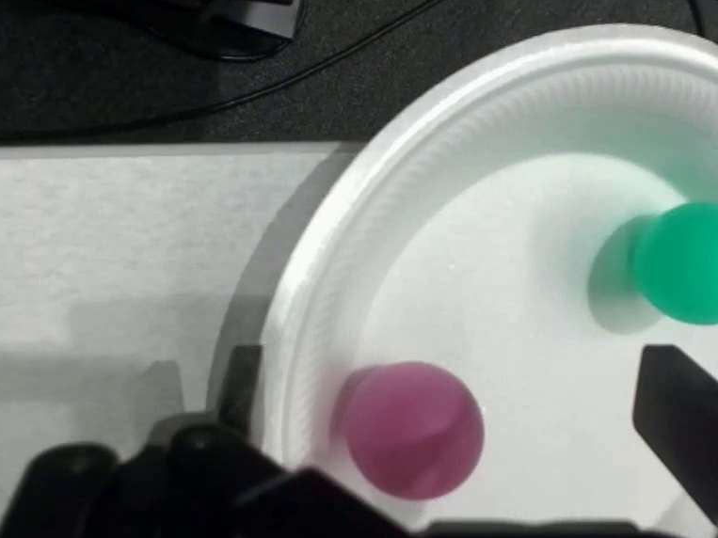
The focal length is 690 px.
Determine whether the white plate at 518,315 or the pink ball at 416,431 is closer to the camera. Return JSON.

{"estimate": "pink ball"}

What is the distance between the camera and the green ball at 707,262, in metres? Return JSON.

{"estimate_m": 0.214}

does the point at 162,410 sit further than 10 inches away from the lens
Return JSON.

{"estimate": false}

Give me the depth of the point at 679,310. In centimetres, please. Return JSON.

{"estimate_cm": 22.5}

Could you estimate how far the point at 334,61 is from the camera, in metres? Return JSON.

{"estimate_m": 1.006}

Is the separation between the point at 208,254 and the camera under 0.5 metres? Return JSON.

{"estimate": true}

